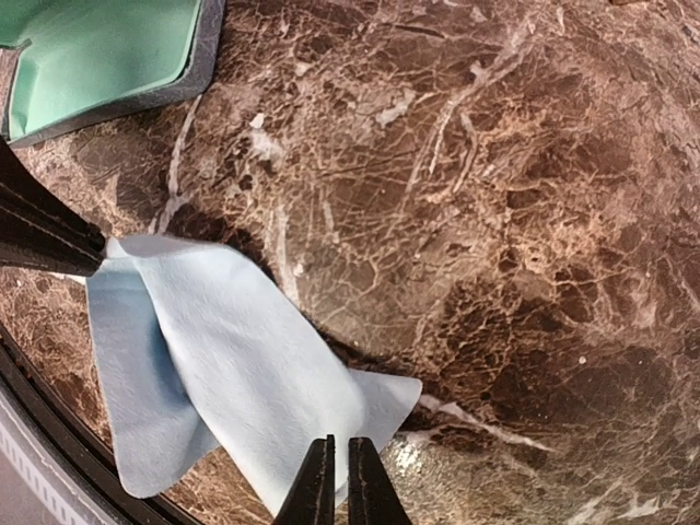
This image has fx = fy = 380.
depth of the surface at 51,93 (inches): 6.2
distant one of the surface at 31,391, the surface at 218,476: surface at 31,391
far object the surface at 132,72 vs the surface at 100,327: surface at 132,72
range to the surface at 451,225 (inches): 4.4
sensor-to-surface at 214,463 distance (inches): 5.4
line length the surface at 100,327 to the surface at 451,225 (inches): 4.4
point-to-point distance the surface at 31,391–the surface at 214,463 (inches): 5.9
